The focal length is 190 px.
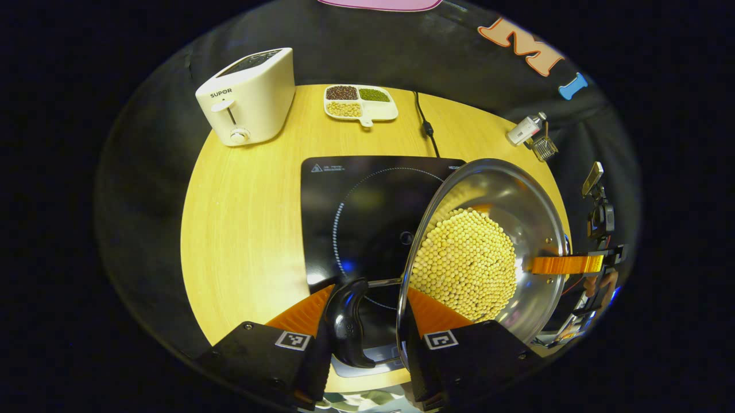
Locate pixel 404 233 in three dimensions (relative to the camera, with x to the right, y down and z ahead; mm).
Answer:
(44, 33, 218)

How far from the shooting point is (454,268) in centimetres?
18.5

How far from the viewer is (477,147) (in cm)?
38.8

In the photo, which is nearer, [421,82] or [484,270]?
[484,270]

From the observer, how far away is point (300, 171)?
10.88 inches

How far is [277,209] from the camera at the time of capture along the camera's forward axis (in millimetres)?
248

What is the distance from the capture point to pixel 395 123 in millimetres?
351

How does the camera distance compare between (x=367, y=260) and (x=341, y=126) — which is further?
(x=341, y=126)

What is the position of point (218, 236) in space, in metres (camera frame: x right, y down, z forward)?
(-0.233, 0.047, 0.212)

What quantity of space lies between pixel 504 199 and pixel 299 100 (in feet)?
1.480

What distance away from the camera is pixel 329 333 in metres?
0.086

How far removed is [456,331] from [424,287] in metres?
0.112

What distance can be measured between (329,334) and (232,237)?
22.8cm

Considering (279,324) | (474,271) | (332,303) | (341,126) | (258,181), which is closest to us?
(279,324)

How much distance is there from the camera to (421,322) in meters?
0.083

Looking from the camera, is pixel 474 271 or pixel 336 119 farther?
pixel 336 119

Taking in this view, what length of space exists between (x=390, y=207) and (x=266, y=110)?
25.4 centimetres

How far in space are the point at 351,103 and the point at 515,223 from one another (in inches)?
15.75

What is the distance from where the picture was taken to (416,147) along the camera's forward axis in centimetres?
34.0

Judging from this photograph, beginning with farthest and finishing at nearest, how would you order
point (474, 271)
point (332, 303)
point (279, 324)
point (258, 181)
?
point (258, 181) > point (474, 271) > point (332, 303) > point (279, 324)

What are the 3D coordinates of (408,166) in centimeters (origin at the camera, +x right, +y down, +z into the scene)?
(5.8, -7.1, 25.5)

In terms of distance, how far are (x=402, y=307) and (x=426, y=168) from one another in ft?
0.728

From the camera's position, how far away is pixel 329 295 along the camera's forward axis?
12.2cm
